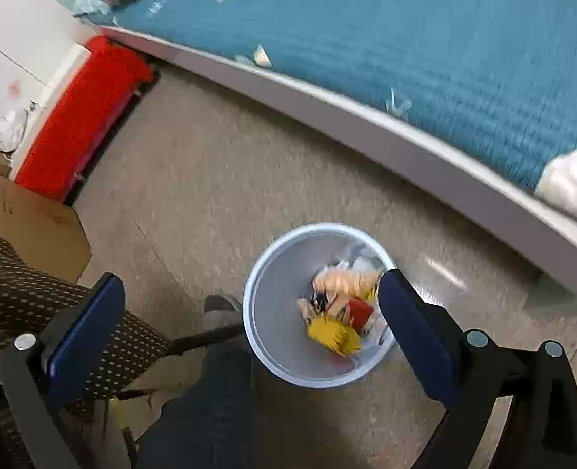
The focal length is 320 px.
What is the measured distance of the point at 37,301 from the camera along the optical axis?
25.8 centimetres

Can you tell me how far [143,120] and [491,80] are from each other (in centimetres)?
135.6

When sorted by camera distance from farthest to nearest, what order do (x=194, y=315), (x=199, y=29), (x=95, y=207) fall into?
(x=95, y=207), (x=194, y=315), (x=199, y=29)

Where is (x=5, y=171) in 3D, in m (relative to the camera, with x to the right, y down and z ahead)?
(-1.263, -0.229, 0.973)

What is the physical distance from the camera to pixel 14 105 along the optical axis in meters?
1.047

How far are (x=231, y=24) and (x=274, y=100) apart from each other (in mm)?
164

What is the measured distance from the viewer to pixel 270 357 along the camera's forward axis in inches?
18.67

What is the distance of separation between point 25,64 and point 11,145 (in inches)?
16.90

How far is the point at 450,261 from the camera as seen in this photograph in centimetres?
63.3

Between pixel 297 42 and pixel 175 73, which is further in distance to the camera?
pixel 175 73

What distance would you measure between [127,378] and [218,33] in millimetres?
577

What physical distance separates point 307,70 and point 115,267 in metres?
1.032

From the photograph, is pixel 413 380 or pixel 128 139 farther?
pixel 128 139

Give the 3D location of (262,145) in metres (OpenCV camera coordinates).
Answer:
(-0.075, -0.266, 0.918)

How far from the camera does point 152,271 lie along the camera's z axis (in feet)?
3.199

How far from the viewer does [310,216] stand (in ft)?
2.628

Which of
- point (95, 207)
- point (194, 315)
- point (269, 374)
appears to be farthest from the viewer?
point (95, 207)

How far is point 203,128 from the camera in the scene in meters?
1.050

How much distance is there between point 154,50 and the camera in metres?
0.777

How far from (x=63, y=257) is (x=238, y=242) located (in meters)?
0.791

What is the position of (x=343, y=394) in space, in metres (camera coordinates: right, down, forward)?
(0.134, 0.372, 0.655)

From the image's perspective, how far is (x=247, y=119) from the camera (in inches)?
38.19
